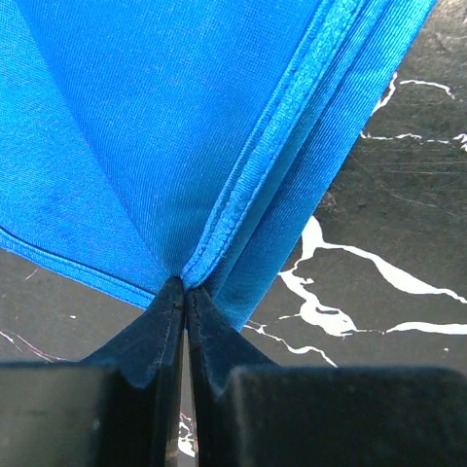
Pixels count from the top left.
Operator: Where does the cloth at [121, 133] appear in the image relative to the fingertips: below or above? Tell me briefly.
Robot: In the image, the cloth at [121, 133] is above the fingertips.
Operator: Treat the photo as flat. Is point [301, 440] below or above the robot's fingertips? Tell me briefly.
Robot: In the photo, point [301, 440] is below the robot's fingertips.
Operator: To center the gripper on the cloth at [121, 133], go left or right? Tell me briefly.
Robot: The cloth lies to the gripper's left.
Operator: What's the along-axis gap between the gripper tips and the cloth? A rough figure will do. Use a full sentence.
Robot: To be level with the cloth, the gripper must still advance 0.02 m.
